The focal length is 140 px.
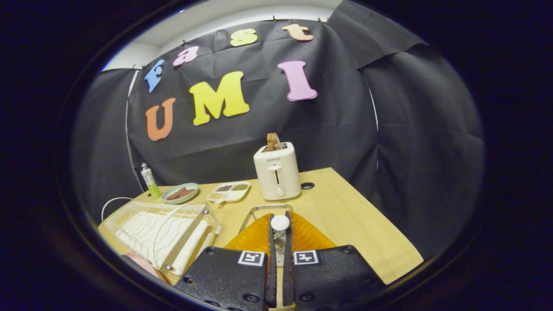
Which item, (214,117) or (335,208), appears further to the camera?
(214,117)

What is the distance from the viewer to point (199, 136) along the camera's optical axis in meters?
0.70

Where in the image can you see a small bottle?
[149, 180]

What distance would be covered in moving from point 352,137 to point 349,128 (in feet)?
0.21

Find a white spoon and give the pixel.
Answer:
[280, 223]

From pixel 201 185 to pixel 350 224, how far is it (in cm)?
69.0

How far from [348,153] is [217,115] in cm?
77.4

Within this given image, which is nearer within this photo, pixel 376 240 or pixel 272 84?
pixel 376 240

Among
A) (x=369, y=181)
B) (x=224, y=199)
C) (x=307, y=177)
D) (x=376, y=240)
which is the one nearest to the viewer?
(x=376, y=240)

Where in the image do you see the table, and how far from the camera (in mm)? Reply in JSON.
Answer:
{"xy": [345, 211], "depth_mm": 283}

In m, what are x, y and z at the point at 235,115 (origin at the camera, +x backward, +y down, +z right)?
(-0.687, -0.266, -0.241)

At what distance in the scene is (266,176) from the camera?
1.253 ft

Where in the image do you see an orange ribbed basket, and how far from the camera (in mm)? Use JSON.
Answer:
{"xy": [302, 236], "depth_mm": 92}

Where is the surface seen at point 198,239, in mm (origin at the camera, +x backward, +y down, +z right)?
(-220, 209, -187)

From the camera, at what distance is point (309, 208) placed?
1.091 feet

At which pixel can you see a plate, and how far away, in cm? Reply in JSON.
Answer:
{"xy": [180, 193], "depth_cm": 50.8}

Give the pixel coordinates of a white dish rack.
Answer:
[159,229]

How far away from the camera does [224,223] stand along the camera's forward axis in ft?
1.00

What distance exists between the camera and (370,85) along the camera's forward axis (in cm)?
59.4

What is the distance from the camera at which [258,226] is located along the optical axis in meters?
0.11

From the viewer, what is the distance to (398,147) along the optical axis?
20.76 inches

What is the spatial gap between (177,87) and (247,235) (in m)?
1.07

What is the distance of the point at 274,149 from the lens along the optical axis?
46.5 cm
